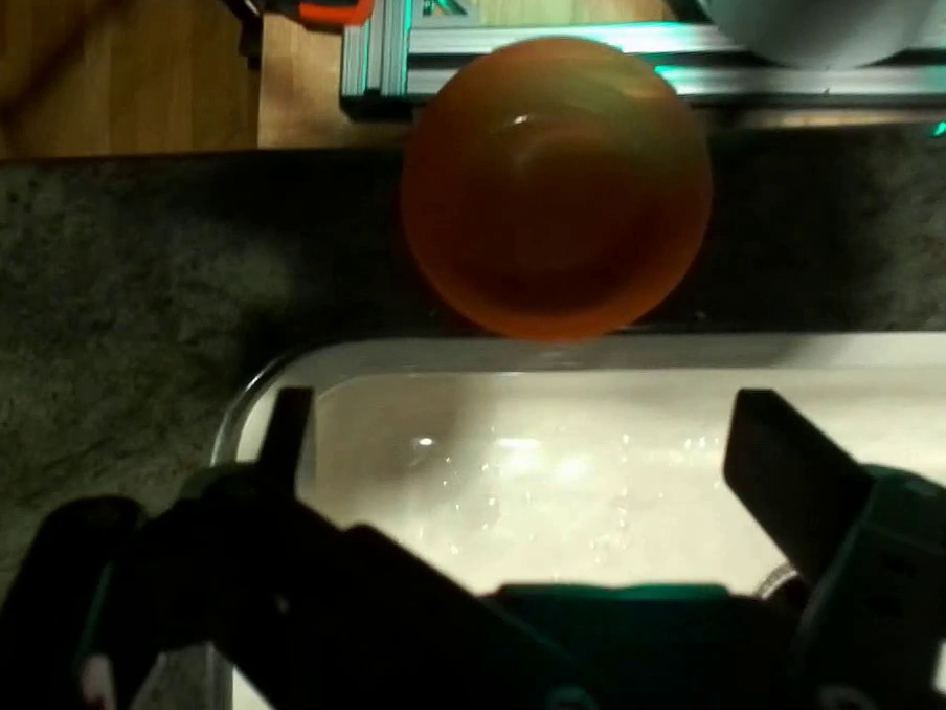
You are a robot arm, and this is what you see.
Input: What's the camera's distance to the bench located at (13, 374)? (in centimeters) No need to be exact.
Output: 39 centimeters
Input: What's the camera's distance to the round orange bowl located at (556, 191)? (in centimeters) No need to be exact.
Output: 34 centimeters
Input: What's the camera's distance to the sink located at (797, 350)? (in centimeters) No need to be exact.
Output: 34 centimeters
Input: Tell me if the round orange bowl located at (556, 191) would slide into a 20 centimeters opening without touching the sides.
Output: Yep
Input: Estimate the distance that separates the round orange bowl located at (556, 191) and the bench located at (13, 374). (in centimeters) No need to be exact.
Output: 28 centimeters
